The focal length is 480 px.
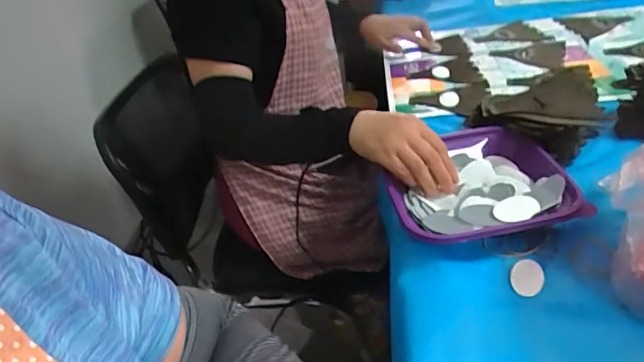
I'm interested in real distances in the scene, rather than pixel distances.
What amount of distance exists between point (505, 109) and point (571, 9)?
22.43 inches

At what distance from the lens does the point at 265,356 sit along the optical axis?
351 mm

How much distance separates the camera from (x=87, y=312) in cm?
24.9

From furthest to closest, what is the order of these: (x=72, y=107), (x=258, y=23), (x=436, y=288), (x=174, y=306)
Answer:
(x=72, y=107) → (x=258, y=23) → (x=436, y=288) → (x=174, y=306)

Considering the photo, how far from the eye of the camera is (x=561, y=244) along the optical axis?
48.6cm

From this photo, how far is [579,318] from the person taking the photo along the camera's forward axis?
0.40 meters

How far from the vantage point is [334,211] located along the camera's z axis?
35.15 inches

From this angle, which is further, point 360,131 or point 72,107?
point 72,107

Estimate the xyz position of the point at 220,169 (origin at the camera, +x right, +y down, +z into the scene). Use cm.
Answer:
(-19.2, -2.2, 90.0)

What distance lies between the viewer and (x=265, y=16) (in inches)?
27.85

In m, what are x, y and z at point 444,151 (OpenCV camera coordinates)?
(0.137, -0.033, 0.533)

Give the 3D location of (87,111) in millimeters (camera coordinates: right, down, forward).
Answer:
(-796, -235, 1611)

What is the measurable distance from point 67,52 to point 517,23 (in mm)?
1374

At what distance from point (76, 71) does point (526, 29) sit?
1392 millimetres

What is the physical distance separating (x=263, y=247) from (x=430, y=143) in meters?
0.49

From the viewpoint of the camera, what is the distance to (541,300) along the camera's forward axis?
42.8cm

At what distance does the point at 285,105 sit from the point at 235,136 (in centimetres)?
17.1

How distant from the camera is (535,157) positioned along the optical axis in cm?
57.0

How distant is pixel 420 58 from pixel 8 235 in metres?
0.87

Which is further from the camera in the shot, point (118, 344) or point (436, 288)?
point (436, 288)

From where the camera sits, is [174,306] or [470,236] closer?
[174,306]

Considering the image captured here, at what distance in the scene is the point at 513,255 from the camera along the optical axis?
0.48m

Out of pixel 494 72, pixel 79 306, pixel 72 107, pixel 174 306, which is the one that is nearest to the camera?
pixel 79 306
